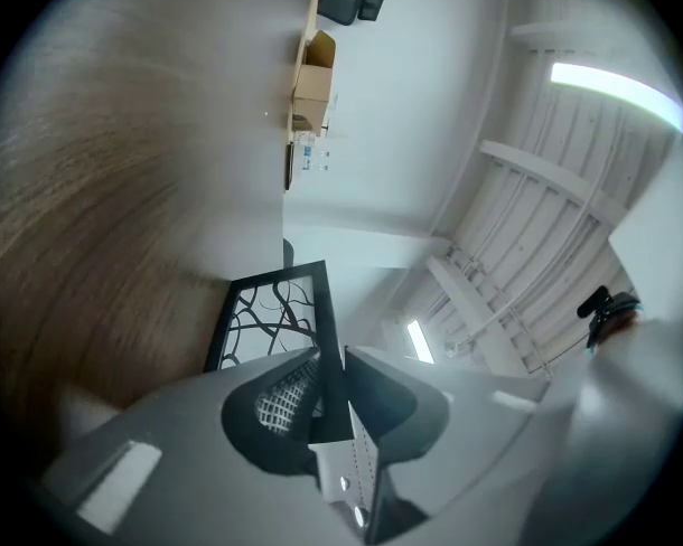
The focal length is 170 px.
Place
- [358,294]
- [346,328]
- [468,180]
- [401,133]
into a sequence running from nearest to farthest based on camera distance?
1. [401,133]
2. [468,180]
3. [358,294]
4. [346,328]

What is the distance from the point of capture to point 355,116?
3.444ft

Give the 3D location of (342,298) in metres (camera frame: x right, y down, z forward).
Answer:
(0.009, 0.407, 2.703)

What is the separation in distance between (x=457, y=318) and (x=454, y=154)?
6.212 ft

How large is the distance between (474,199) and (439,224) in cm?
55.3

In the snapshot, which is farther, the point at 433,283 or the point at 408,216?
the point at 433,283

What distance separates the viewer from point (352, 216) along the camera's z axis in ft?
5.696

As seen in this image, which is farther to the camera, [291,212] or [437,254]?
[437,254]

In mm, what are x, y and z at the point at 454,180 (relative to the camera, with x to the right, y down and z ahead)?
(1249, -1015, 1534)

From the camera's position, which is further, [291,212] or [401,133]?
[291,212]

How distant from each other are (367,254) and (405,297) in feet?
4.446

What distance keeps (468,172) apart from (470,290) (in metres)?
1.295

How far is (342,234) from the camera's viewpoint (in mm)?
1642

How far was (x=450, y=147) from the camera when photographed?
127.6cm

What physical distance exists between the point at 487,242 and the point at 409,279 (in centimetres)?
118.8

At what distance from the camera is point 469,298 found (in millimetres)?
1510

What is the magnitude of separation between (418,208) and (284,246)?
1500mm

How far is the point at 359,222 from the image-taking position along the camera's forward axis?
1768mm

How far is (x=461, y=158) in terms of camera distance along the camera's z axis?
136.3 cm

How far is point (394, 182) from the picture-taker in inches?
60.00

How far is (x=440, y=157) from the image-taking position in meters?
1.353

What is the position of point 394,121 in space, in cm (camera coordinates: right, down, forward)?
(45.3, -127.2, 109.7)

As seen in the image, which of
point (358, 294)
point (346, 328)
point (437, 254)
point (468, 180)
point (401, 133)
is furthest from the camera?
point (346, 328)
